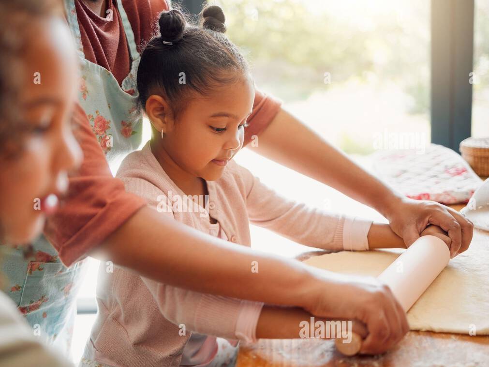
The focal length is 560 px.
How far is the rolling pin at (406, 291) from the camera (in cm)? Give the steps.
Endpoints: (443, 235), (341, 352)
Physical span ≈ 28.1 cm
Apparent span = √((443 − 341)² + (352 − 235)²) = 155 px
Depth = focal length × physical span / apparent span = 560 × 28.1 / 155 = 101.5 cm
